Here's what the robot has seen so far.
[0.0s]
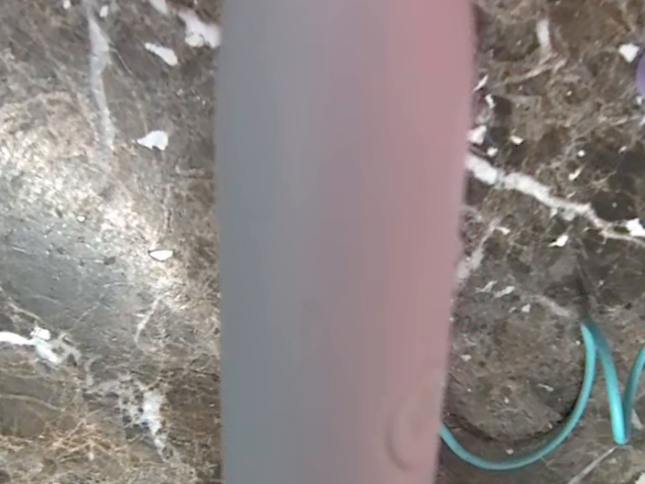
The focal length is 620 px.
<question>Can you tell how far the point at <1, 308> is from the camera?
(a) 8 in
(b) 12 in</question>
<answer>a</answer>
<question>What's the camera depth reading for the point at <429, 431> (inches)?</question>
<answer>2 in</answer>
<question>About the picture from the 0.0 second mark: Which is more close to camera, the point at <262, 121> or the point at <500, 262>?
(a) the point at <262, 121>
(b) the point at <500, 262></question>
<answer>a</answer>
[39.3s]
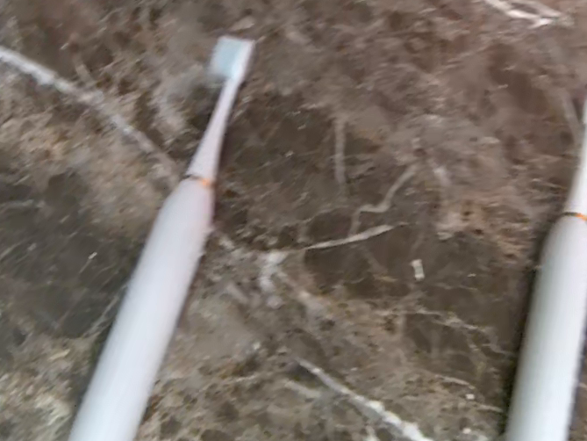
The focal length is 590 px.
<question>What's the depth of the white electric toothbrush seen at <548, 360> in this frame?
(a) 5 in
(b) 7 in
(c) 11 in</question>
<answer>c</answer>
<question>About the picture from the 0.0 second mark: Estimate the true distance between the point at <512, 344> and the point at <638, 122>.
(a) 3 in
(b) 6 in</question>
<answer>a</answer>
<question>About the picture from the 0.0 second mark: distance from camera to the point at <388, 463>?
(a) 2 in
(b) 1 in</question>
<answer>a</answer>
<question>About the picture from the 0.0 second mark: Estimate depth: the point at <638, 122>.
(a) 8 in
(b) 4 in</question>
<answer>a</answer>
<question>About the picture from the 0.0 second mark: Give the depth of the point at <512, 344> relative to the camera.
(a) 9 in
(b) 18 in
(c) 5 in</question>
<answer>a</answer>
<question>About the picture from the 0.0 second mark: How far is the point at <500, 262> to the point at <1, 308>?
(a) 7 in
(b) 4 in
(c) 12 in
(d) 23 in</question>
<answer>a</answer>
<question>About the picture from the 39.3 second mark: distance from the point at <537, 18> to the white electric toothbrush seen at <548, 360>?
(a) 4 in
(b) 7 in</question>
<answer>b</answer>
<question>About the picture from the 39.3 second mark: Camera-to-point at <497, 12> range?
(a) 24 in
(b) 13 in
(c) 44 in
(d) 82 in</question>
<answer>b</answer>
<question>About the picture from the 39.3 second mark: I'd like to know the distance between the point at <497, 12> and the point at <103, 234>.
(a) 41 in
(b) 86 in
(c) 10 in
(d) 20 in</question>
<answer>c</answer>
